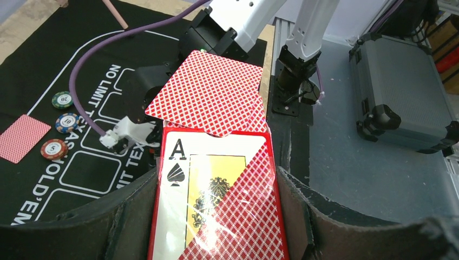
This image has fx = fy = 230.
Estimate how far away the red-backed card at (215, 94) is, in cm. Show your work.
True size ≈ 5.9 cm
Edge pixels: (168, 80), (252, 106)
Apparent size = √((252 - 168)² + (106 - 80)²) = 88 px
Depth = focal length · true size / apparent size = 230 · 5.9 / 88 = 15.4 cm
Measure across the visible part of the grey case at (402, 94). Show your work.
True size ≈ 23.3 cm
Edge pixels: (356, 100), (444, 90)
Apparent size = √((444 - 356)² + (100 - 90)²) = 89 px
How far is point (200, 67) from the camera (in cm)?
17.1
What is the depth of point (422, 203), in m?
0.548
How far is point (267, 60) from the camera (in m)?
0.696
